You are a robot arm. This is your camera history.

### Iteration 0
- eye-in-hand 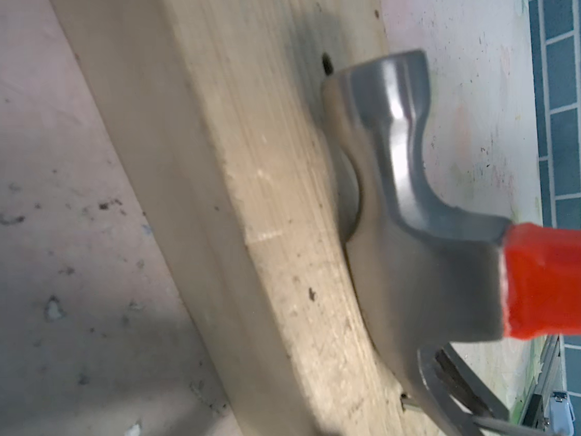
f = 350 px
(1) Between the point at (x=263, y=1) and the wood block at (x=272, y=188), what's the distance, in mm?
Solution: 38 millimeters
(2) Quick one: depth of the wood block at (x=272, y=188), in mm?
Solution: 77 millimeters
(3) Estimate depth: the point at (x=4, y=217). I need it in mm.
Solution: 80 millimeters
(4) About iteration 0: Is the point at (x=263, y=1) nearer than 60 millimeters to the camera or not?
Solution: no

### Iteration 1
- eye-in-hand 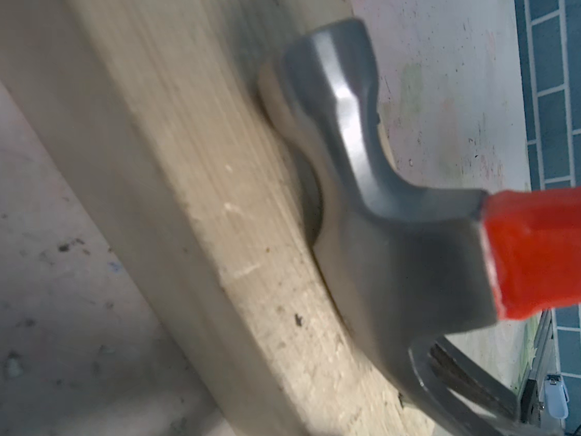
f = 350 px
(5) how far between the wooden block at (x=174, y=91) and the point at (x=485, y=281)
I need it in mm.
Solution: 67 millimeters
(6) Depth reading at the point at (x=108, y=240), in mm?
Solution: 89 millimeters
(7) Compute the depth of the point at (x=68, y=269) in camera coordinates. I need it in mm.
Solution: 85 millimeters
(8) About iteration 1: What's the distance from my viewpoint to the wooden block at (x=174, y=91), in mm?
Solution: 66 millimeters

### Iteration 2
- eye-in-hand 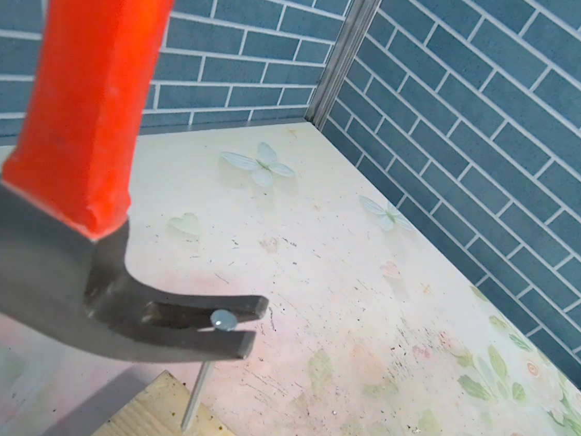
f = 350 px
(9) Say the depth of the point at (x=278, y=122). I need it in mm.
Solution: 688 millimeters
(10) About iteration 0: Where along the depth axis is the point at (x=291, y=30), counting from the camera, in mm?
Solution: 87 millimeters

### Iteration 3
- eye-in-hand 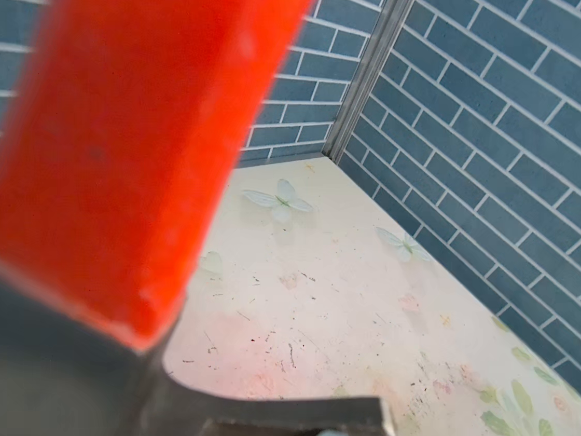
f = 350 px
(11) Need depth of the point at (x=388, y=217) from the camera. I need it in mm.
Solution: 656 millimeters
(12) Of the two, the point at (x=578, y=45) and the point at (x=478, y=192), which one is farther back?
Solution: the point at (x=478, y=192)
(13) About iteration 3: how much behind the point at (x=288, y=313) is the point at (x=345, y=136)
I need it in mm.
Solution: 359 millimeters
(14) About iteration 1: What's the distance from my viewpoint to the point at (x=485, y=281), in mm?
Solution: 65 millimeters
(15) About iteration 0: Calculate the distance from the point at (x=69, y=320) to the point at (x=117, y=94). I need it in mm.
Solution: 49 millimeters
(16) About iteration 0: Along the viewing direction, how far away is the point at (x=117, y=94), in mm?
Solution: 84 millimeters
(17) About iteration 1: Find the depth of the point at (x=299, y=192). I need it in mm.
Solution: 81 millimeters
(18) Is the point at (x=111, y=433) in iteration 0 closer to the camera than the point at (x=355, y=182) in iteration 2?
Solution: yes
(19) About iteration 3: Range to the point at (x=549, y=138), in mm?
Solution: 508 millimeters
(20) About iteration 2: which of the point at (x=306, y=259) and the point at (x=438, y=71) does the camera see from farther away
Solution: the point at (x=438, y=71)
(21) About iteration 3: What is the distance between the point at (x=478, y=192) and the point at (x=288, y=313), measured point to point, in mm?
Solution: 415 millimeters
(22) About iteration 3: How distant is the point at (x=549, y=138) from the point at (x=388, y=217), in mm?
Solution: 279 millimeters
